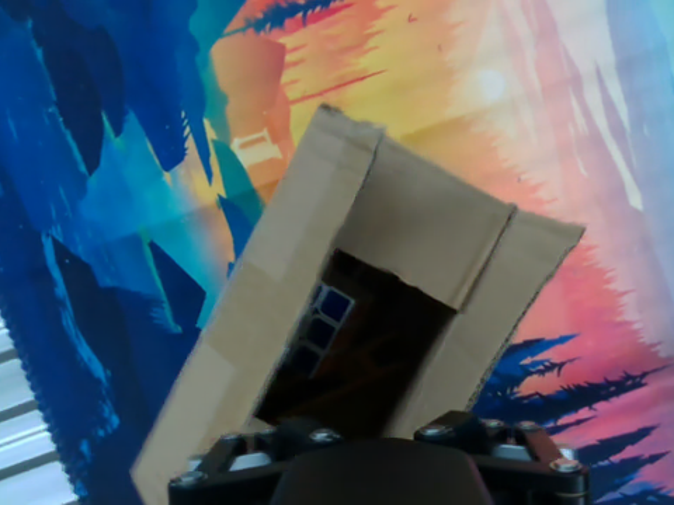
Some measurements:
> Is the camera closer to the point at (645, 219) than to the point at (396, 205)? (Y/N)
N
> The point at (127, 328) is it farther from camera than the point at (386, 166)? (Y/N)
Y
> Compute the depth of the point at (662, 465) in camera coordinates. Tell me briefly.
The estimated depth of the point at (662, 465) from the camera is 17.2 inches.
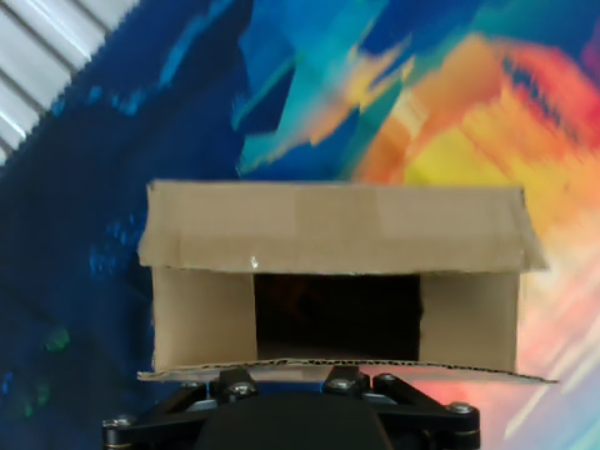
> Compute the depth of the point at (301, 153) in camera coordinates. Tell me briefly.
The estimated depth of the point at (301, 153) from the camera is 17.8 inches.
